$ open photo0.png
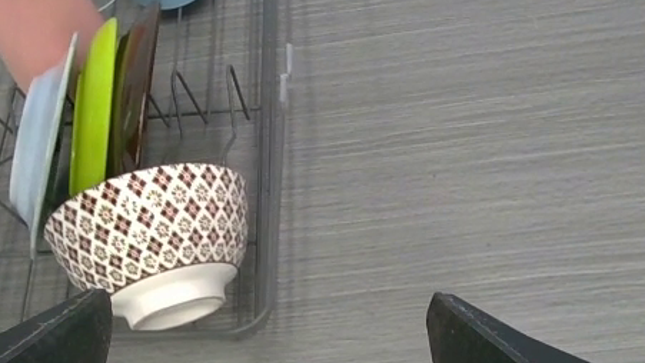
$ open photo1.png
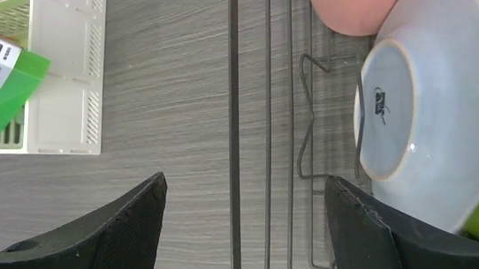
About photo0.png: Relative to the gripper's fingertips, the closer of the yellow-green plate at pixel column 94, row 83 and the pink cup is the yellow-green plate.
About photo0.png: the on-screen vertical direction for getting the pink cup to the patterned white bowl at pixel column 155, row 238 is down
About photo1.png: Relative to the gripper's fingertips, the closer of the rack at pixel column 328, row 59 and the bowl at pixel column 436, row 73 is the bowl.
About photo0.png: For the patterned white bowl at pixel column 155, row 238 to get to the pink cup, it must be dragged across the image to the left.
